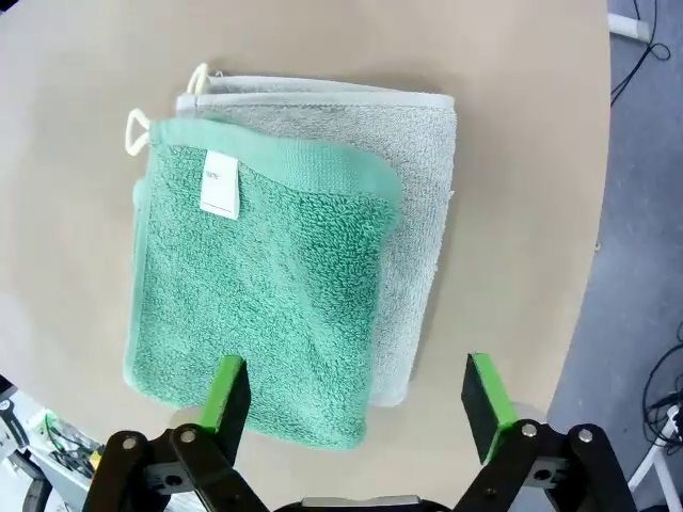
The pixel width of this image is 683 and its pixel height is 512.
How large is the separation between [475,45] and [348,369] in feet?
0.636

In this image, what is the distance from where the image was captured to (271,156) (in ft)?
0.598

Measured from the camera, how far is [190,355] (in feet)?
0.761

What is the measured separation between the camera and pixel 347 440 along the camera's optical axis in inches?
8.53

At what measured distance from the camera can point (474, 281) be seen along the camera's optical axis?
9.01 inches

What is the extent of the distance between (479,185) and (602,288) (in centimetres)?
105.9

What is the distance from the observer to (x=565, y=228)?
0.670ft

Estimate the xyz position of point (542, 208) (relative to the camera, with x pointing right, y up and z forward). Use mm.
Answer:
(116, 31, 205)

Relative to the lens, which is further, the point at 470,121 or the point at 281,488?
the point at 281,488

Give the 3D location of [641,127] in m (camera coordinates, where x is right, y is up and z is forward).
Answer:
(0.845, 0.379, 0.823)

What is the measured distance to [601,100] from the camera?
176mm

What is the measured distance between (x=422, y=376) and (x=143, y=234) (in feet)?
0.676

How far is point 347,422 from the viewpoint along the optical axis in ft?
0.699

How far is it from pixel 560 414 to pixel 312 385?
1.314 m

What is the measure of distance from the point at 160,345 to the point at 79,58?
0.265 metres

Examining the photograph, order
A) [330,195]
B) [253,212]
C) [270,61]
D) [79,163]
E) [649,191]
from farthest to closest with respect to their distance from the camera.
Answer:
[649,191]
[79,163]
[270,61]
[253,212]
[330,195]

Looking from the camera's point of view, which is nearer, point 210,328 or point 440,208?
point 440,208

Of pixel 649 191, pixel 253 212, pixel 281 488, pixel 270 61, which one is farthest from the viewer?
pixel 649 191

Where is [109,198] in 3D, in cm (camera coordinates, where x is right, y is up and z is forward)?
(-20.0, 5.3, 28.9)

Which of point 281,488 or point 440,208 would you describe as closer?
point 440,208

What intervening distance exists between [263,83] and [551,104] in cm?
17.3

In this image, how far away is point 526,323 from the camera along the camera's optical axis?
0.748 feet

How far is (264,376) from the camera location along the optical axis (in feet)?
0.733
